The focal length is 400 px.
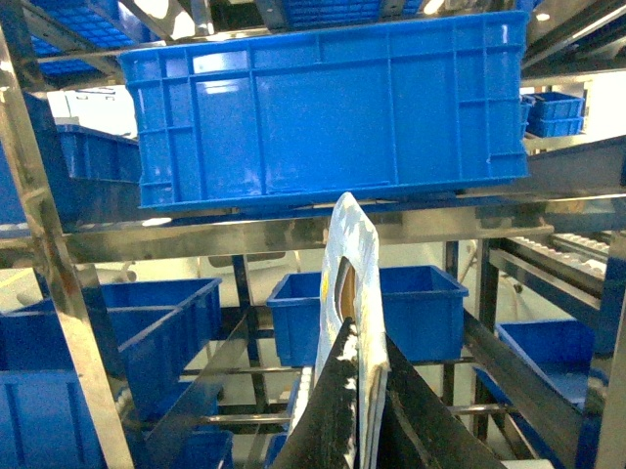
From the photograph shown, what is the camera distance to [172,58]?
1.335 ft

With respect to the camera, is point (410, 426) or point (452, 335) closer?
point (410, 426)

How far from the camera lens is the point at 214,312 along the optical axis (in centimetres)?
115.2

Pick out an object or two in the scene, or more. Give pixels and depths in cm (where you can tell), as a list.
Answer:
- flower gift bag [357,244]
- large blue bin [323,107]: 40.9 cm

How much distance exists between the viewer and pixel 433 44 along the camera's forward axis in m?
0.40

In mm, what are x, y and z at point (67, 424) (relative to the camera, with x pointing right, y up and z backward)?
(-417, -297, -640)

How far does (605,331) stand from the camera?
0.45m

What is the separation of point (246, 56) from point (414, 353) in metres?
0.75

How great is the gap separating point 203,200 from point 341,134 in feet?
0.53

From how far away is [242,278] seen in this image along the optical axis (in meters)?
1.17

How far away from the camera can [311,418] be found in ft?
0.22

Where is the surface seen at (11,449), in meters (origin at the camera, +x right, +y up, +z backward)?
(-0.519, -0.345, -0.654)

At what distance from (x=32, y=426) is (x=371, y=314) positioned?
79.8cm

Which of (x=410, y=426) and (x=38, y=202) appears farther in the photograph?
(x=38, y=202)

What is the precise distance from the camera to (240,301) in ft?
3.88

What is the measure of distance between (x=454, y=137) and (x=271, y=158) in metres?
0.19

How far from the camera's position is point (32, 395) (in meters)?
0.64

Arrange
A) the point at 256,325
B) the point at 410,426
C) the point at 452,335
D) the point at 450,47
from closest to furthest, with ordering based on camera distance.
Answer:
the point at 410,426 → the point at 450,47 → the point at 452,335 → the point at 256,325
